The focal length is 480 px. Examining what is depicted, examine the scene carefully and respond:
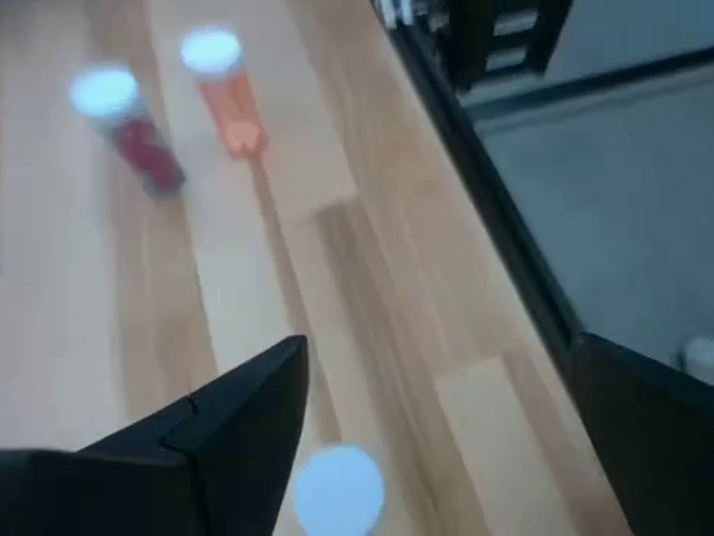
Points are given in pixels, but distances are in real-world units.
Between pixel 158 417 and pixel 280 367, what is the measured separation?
0.077 feet

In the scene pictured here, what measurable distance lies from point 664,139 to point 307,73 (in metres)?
1.368

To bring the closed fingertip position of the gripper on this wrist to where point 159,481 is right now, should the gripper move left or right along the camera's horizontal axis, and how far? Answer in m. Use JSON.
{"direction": "left", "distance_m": 0.040}

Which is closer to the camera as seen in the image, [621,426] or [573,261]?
[621,426]

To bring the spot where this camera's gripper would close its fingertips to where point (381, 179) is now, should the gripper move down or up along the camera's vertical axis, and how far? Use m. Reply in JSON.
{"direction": "up", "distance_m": 0.067}

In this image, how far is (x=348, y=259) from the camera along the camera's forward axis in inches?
9.35

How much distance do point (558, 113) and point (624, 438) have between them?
1470 millimetres

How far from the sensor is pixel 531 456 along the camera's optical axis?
19.2 cm

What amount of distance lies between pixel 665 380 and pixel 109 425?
0.210m

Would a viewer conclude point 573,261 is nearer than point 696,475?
No

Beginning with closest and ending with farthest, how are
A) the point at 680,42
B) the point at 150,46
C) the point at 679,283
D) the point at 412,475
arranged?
the point at 412,475 → the point at 150,46 → the point at 679,283 → the point at 680,42

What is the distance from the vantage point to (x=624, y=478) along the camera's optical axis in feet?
0.266

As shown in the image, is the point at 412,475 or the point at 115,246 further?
the point at 115,246

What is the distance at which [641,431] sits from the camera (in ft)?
0.248

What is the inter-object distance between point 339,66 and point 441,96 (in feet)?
0.218

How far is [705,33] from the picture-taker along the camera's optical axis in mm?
1481

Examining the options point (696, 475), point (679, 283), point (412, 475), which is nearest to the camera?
point (696, 475)

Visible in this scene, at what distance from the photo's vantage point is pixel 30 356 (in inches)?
8.87

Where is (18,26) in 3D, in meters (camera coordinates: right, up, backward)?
(-0.220, 0.158, -0.331)

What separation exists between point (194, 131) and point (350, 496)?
0.724 ft

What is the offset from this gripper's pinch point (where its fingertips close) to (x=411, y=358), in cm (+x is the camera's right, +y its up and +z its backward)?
(0.6, -2.0, -10.6)

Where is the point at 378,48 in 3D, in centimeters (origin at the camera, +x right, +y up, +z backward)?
(1.4, 13.8, -30.4)

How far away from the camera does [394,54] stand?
0.983ft

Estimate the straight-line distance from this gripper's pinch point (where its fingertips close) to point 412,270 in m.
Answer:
0.126

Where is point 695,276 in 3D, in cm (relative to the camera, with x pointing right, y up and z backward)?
(82.6, -2.0, -110.7)

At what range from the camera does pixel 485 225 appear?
24.1 centimetres

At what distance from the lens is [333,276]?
0.234 metres
